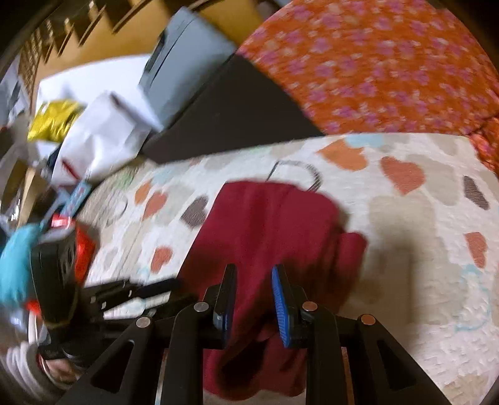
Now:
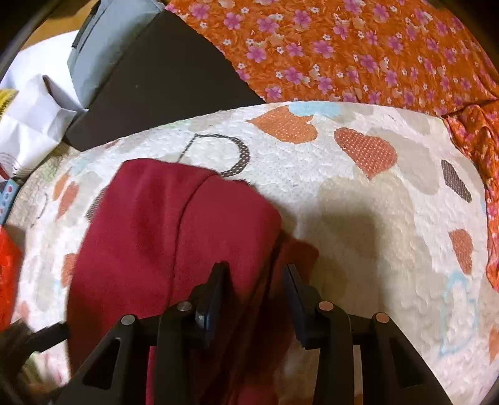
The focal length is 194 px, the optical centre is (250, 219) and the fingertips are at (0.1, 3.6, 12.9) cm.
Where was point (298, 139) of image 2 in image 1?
[354, 167]
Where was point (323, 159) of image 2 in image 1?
[371, 182]
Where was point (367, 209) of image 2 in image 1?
[401, 218]
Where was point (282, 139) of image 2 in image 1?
[343, 167]
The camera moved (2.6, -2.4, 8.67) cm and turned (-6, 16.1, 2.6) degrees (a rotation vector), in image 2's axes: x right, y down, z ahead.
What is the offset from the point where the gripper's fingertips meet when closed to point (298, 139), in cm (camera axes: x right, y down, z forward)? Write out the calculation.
In image 1: (354, 167)
Lens distortion: too large to triangulate
Estimated depth ≈ 21.2 cm
Right of the camera ≈ 5.7 cm
Down from the camera ≈ -9.7 cm
Offset = (right, down, depth) − fingertips = (5.7, -9.7, 21.2) − (0.1, 3.6, 12.9) = (5.6, -13.3, 8.3) cm
Between the fingers? no
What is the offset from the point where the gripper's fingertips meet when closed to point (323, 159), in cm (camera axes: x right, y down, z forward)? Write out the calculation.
In image 1: (371, 182)
Lens distortion: too large to triangulate
Estimated depth ≈ 18.9 cm
Right of the camera ≈ 7.8 cm
Down from the camera ≈ -6.4 cm
Offset = (right, down, depth) − fingertips = (7.8, -6.4, 18.9) − (0.1, 3.6, 12.9) = (7.7, -10.0, 6.0) cm
Between the fingers? no
